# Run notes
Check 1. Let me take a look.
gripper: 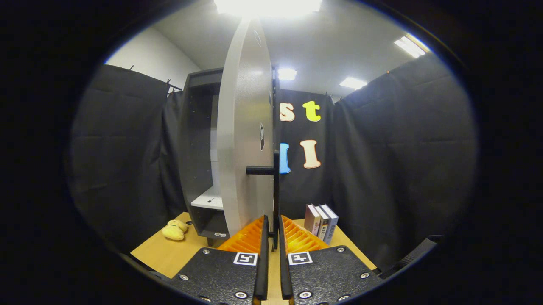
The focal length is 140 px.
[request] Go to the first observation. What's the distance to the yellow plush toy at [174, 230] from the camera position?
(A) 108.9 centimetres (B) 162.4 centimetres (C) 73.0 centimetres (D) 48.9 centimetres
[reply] (D) 48.9 centimetres
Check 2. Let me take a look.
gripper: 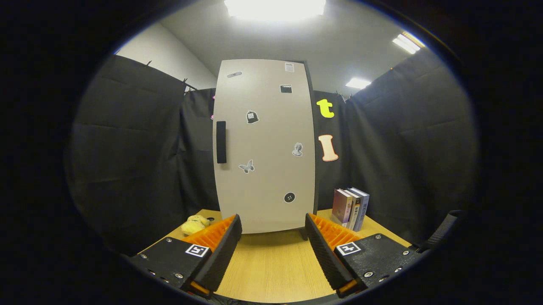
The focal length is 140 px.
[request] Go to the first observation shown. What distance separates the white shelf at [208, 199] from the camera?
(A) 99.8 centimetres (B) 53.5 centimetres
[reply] (B) 53.5 centimetres
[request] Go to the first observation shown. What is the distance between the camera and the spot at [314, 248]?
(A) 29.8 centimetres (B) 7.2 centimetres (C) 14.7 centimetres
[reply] (B) 7.2 centimetres
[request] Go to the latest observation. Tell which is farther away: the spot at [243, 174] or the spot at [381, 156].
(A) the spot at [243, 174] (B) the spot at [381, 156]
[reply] (B) the spot at [381, 156]
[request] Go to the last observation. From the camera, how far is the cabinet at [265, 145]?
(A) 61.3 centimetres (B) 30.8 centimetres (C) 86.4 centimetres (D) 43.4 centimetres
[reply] (D) 43.4 centimetres
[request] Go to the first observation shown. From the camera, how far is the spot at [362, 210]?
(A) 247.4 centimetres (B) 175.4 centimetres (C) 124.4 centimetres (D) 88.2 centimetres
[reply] (D) 88.2 centimetres
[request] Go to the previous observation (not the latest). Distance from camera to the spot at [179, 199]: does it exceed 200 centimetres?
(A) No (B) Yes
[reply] (A) No
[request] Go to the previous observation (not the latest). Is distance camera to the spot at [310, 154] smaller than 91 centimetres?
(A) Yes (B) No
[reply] (B) No
